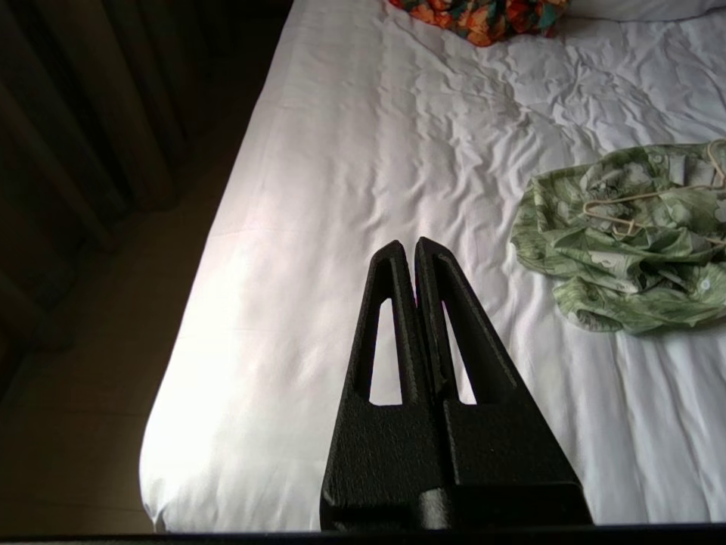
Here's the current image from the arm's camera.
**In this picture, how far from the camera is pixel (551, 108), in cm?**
86.8

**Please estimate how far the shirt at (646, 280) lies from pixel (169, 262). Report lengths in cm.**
122.9

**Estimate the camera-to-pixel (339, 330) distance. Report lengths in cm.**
60.2

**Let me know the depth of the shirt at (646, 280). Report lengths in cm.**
61.4

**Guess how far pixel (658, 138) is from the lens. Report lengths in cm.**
80.8

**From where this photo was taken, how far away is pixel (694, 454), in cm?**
51.2

